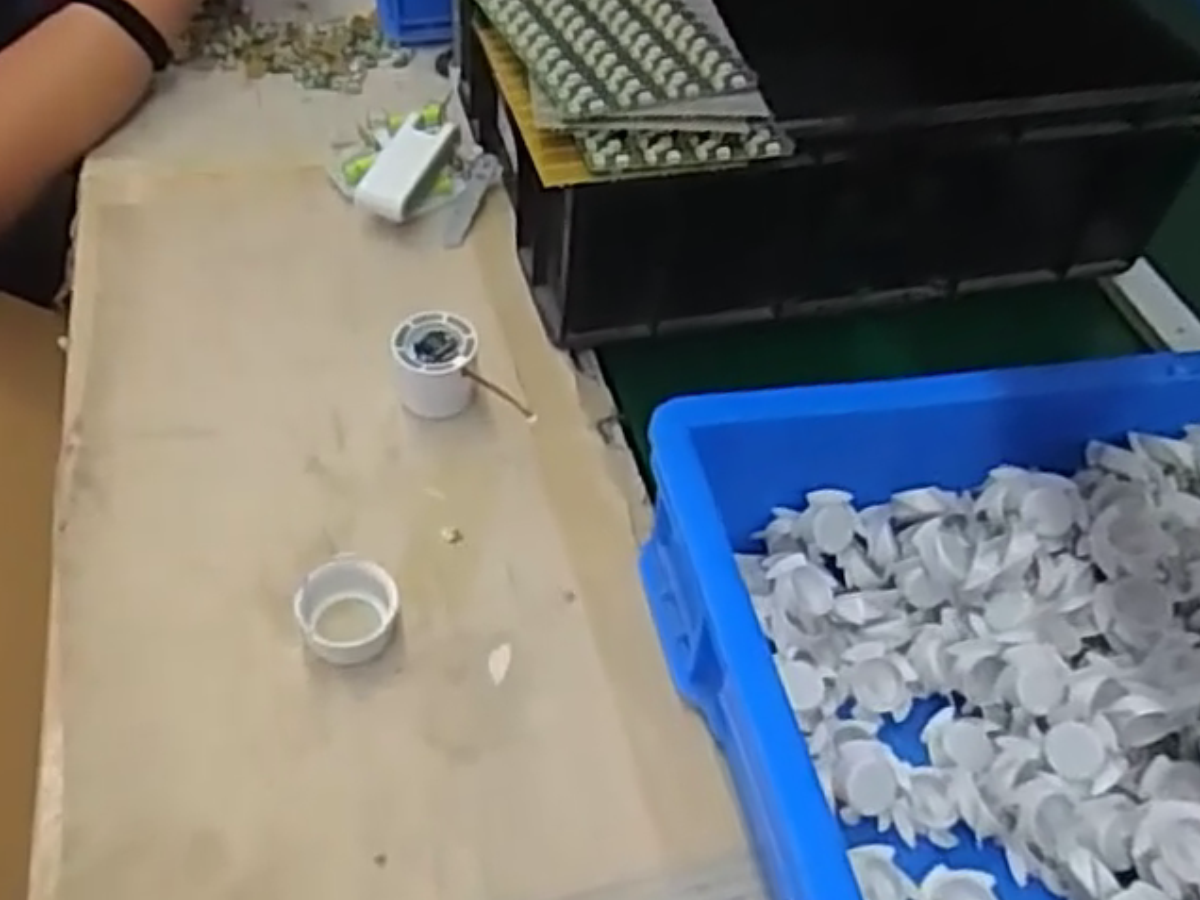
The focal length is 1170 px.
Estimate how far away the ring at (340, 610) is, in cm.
63.5
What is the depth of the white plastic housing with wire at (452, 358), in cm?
74.9
